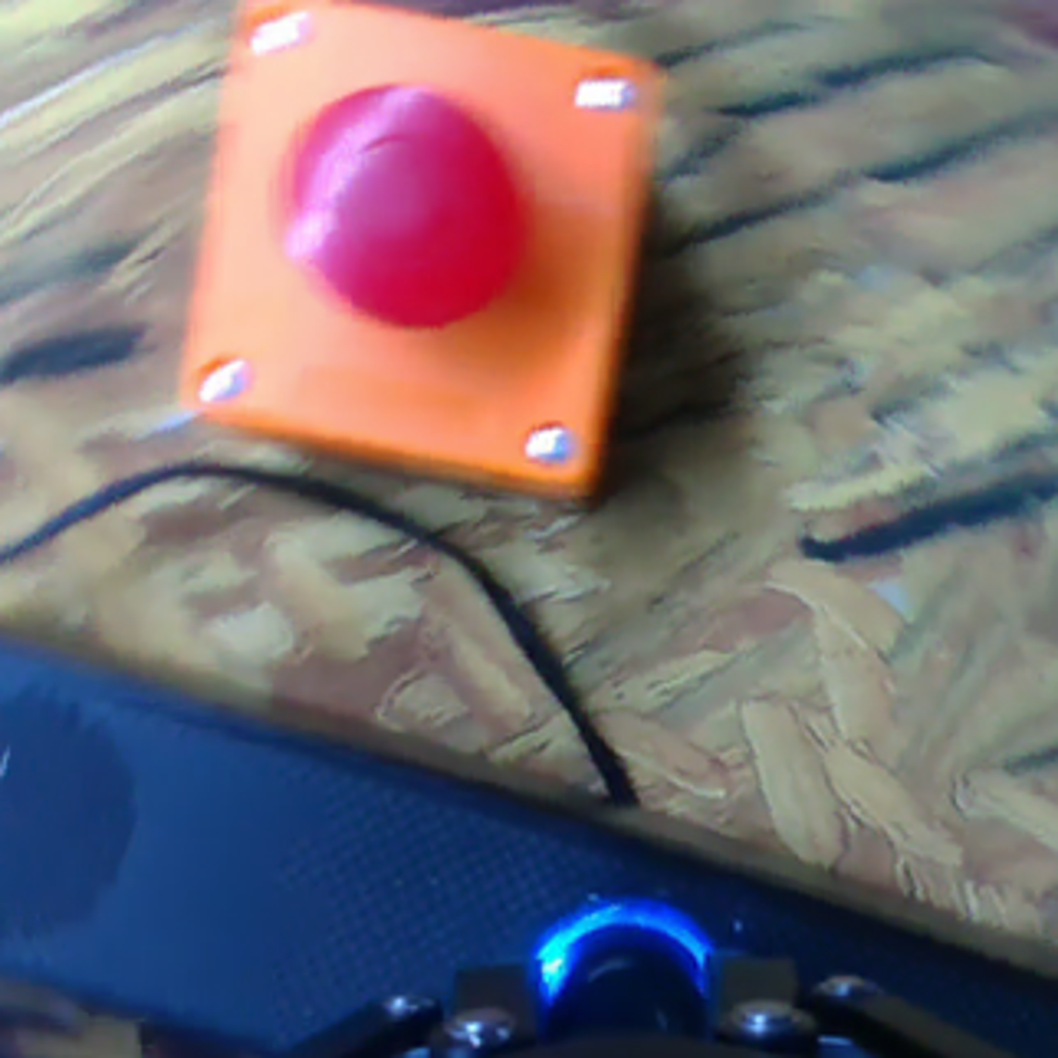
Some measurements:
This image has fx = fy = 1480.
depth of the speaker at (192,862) 267 mm
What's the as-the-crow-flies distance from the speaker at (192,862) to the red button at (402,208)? 122 mm
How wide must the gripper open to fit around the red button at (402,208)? 40 mm
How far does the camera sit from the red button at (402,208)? 238 mm
